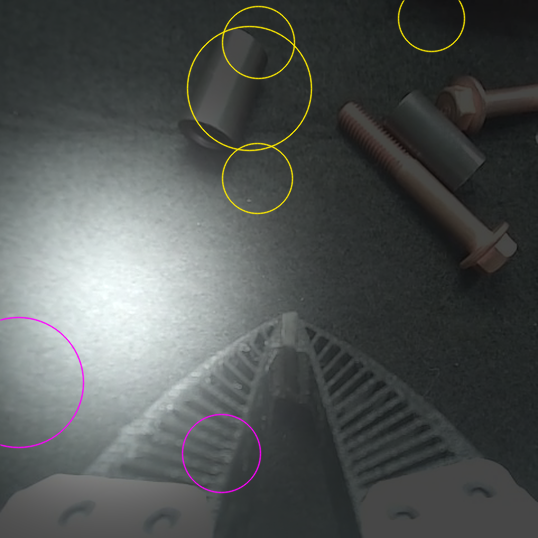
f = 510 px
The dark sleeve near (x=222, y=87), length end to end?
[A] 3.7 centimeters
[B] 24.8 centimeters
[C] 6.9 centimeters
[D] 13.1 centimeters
[A] 3.7 centimeters
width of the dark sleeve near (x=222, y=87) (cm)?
1.8 centimeters
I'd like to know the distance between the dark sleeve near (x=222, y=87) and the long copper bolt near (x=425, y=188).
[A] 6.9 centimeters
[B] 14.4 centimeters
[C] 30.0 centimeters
[A] 6.9 centimeters
